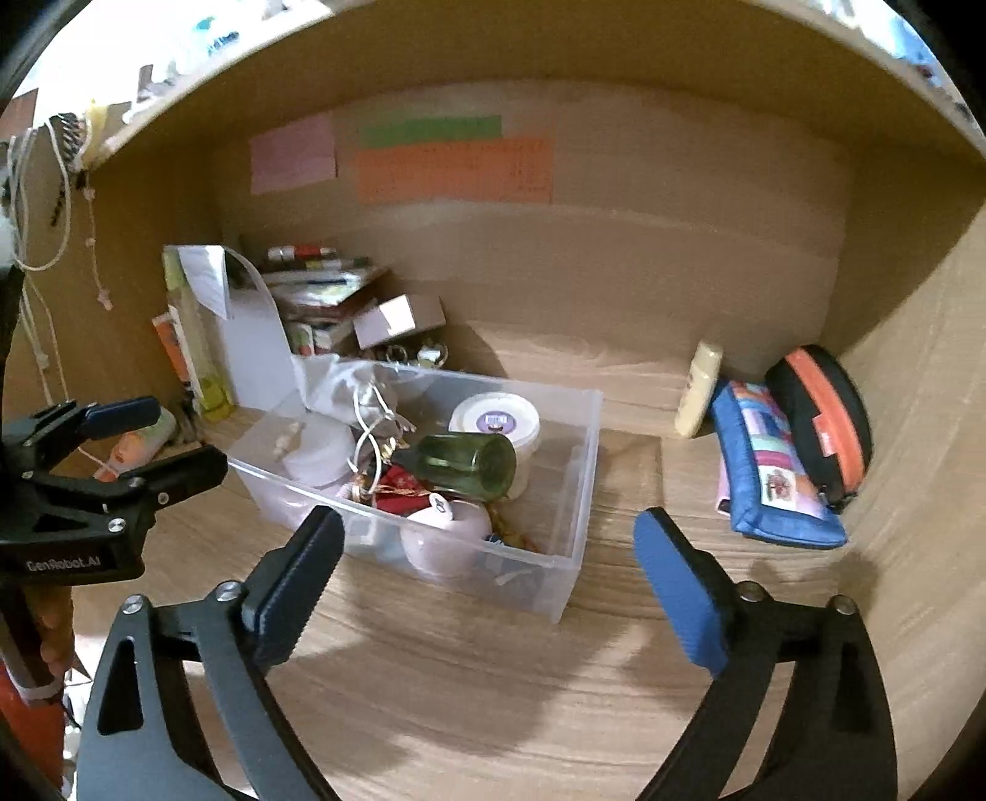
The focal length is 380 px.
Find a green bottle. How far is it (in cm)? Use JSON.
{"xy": [474, 463], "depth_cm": 21.0}
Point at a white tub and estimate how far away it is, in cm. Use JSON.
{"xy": [493, 422], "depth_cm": 27.9}
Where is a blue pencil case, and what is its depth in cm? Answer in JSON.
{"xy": [770, 474], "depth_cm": 22.7}
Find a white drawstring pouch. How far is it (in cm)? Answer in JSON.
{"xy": [346, 384], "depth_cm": 28.2}
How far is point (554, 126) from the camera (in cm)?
27.3
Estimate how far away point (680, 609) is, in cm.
7.3
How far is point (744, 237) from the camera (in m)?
0.274
